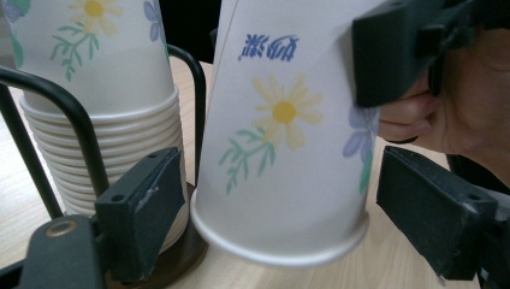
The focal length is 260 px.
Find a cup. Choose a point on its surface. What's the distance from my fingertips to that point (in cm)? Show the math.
Where the fingertips would meet: pixel (277, 162), depth ≈ 11.4 cm
Cup: pixel (278, 212), depth ≈ 7.6 cm
Forward = object depth - fingertip depth = 7.6 - 11.4 = -3.8 cm
Right of the fingertips ≈ -0.3 cm
Down from the fingertips ≈ 1.2 cm
Total distance = sqrt(forward^2 + right^2 + down^2) = sqrt((-3.8)^2 + (-0.3)^2 + 1.2^2) = 4.0 cm
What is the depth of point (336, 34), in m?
0.065
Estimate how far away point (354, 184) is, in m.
0.079
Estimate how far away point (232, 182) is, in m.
0.079
